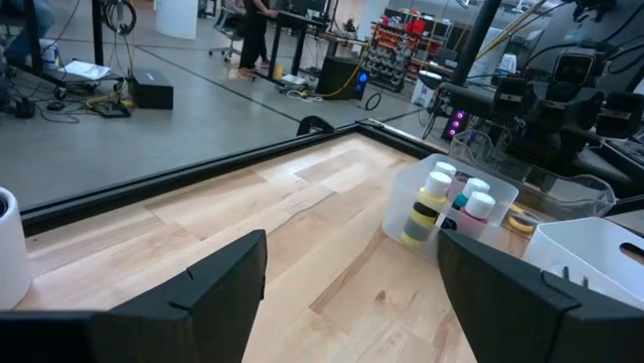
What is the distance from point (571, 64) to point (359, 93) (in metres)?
4.894

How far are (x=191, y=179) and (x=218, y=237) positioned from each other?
11.7 centimetres

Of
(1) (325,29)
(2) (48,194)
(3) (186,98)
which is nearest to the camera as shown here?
(2) (48,194)

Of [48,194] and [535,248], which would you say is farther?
[48,194]

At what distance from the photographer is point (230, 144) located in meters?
2.664

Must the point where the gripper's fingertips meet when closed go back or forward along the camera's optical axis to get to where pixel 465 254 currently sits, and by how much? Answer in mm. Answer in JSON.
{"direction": "back", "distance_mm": 20}

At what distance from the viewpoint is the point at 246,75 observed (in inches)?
185.46

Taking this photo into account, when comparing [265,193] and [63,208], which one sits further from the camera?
[265,193]

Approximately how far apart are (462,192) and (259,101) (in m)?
3.805

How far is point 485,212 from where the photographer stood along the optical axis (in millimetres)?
366

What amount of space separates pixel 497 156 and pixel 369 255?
46.9cm

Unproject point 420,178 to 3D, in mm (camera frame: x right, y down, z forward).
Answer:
(128, -7, 440)

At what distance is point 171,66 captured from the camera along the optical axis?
4.272 m

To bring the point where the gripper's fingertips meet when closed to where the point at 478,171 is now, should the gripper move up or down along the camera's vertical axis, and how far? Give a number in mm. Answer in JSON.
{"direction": "up", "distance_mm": 39}

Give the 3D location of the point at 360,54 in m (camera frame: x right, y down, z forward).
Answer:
(0.573, -2.076, 5.219)

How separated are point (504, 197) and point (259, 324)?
1.354 ft

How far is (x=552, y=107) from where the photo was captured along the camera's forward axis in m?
0.465

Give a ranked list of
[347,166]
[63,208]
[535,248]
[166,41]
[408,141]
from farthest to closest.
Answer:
[166,41]
[408,141]
[347,166]
[535,248]
[63,208]

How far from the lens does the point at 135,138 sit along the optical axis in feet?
7.776

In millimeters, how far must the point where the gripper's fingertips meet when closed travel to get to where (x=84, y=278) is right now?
271

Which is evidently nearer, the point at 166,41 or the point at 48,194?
the point at 48,194

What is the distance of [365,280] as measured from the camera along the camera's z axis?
352 millimetres

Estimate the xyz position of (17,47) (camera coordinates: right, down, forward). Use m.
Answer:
(-2.526, -1.120, 2.657)

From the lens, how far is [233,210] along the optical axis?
1.337ft

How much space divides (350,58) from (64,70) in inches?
136.91

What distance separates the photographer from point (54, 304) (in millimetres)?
244

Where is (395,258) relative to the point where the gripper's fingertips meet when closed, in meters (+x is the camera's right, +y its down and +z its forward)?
(0.077, 0.072, 0.291)
